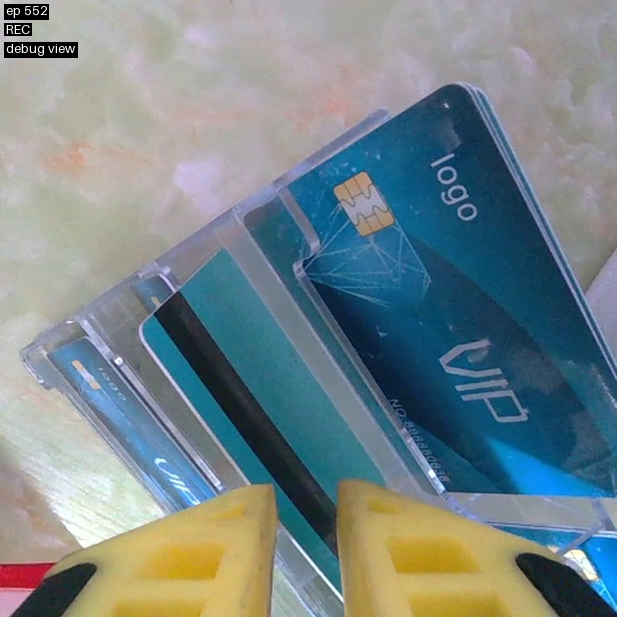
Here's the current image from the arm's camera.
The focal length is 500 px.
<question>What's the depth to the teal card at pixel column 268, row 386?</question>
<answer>10.0 cm</answer>
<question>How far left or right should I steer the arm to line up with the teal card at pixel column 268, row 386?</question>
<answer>0.7 cm left</answer>
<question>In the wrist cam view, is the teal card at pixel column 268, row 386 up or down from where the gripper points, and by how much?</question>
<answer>1.6 cm up</answer>
